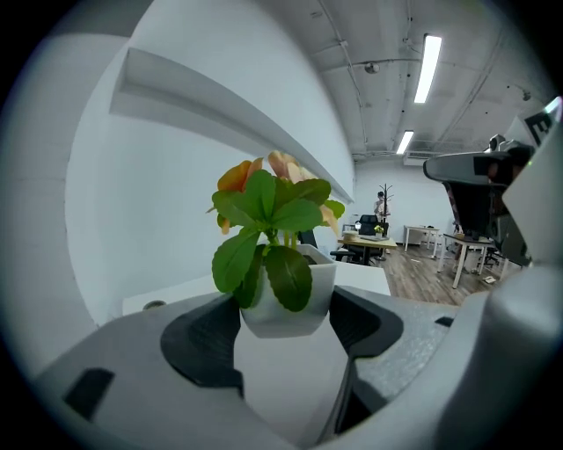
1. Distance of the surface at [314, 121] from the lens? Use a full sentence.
The surface at [314, 121] sits 1.09 m from the camera.
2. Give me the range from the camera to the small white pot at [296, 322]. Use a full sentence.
The small white pot at [296, 322] sits 0.07 m from the camera.
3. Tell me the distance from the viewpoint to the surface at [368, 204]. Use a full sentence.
Looking through the camera, the surface at [368, 204] is about 4.53 m away.
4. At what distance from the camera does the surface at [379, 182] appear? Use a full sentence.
The distance from the camera to the surface at [379, 182] comes out to 4.24 m.
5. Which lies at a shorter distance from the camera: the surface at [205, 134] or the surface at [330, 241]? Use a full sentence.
Measured from the camera, the closer of the surface at [205, 134] and the surface at [330, 241] is the surface at [205, 134].
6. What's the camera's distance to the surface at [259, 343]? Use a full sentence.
Along the camera's viewing axis, the surface at [259, 343] is 0.20 m out.
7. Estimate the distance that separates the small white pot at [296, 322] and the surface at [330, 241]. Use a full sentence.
The real-world distance between the small white pot at [296, 322] and the surface at [330, 241] is approximately 2.58 m.
